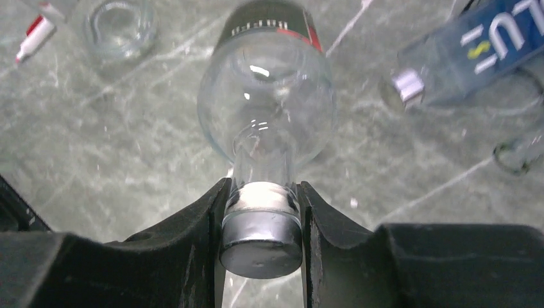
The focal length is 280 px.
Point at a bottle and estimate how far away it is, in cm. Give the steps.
Pixel: (486, 42)
Edges: (447, 23), (483, 86)
Apparent size = √((483 - 447)² + (86 - 23)²) = 73 px
Real size ≈ 5.7 cm
Depth = focal length · real size / apparent size = 280 · 5.7 / 73 = 21.9 cm
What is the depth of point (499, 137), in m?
0.270
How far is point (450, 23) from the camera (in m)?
0.215
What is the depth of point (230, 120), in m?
0.165
